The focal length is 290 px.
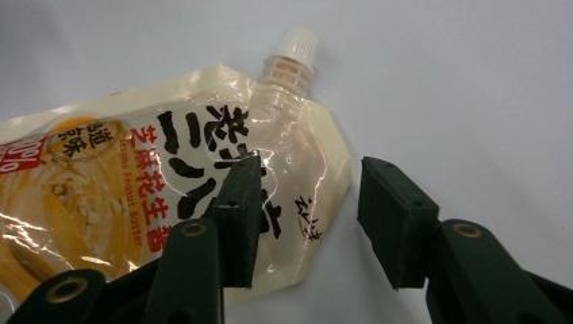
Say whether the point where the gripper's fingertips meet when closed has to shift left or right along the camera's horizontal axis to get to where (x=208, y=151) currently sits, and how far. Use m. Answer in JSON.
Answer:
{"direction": "left", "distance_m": 0.038}

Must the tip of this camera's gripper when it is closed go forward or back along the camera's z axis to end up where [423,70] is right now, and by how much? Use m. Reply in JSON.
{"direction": "forward", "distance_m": 0.026}

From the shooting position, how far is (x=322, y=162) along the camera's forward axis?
0.372 feet

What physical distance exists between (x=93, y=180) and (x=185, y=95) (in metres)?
0.053

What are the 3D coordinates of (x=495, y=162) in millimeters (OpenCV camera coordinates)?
(88, 0, 122)

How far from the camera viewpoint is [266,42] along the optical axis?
0.471 ft

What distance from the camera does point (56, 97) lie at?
0.132 metres

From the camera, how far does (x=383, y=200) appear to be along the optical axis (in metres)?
0.079

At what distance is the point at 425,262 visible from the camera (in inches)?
2.81

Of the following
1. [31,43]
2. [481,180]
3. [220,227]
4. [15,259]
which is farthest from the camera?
[31,43]

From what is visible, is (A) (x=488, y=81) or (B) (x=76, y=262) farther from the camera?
(A) (x=488, y=81)

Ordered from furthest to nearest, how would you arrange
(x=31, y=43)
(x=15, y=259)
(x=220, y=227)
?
(x=31, y=43), (x=15, y=259), (x=220, y=227)

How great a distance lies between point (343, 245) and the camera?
0.109 m

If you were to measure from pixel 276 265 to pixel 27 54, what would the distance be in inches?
6.09

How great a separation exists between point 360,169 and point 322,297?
0.051 m

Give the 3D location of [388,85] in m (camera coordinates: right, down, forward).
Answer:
(0.048, -0.036, 0.135)

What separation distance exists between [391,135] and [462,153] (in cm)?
3.1

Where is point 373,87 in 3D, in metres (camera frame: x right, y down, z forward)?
(0.041, -0.035, 0.135)

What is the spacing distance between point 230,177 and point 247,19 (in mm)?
102

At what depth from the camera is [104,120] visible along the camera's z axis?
0.114 metres

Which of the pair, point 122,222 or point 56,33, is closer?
point 122,222

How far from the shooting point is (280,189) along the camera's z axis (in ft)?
0.355

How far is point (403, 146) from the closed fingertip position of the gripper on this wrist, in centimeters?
4.5

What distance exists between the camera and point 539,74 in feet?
0.451

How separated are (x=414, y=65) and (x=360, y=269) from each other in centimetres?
9.8

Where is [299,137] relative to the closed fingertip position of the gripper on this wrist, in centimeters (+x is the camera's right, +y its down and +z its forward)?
(-0.3, -1.8, 0.4)
